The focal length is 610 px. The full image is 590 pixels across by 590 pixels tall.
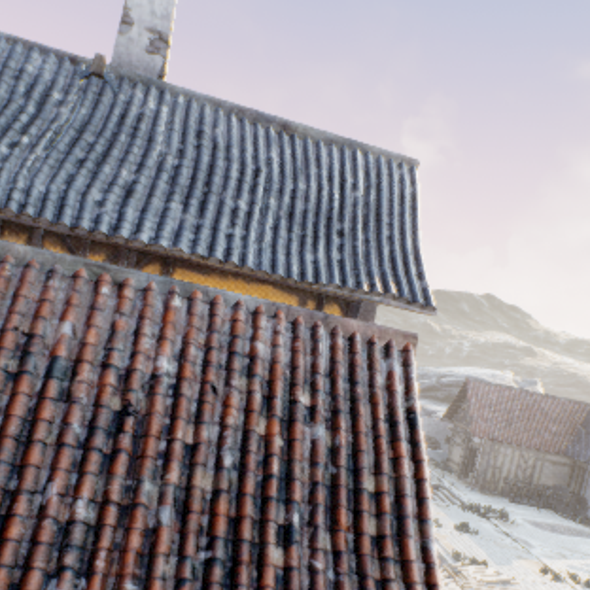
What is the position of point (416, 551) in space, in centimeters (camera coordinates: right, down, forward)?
(109, 229, 511)

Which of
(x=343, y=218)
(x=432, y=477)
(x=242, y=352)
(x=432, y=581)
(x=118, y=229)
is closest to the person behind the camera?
(x=432, y=581)

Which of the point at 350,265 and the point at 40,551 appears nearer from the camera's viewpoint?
the point at 40,551

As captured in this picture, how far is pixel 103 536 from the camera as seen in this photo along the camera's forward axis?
14.3ft

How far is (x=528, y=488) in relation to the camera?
3237 centimetres

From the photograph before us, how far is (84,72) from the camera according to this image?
35.8 ft

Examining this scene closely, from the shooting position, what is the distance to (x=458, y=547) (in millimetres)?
20597

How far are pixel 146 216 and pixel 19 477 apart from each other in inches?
213

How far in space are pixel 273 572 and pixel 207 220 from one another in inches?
247

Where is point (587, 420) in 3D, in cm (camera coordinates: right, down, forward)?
(1712, 747, 3458)

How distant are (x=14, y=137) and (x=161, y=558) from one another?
760cm

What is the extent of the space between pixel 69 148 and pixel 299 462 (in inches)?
274

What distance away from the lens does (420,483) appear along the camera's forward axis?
5.53 metres

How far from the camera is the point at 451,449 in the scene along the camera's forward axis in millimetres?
37939

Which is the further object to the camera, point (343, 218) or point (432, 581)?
point (343, 218)

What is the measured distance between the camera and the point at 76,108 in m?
10.5

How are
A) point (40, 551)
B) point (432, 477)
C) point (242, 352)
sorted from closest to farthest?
1. point (40, 551)
2. point (242, 352)
3. point (432, 477)

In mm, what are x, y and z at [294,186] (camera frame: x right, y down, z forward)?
(-11, -1823, 11060)

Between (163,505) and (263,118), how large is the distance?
8750mm

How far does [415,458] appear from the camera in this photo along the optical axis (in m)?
5.72

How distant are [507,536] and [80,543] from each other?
23.5m

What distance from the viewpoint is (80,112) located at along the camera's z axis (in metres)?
10.5

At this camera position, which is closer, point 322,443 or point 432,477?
point 322,443
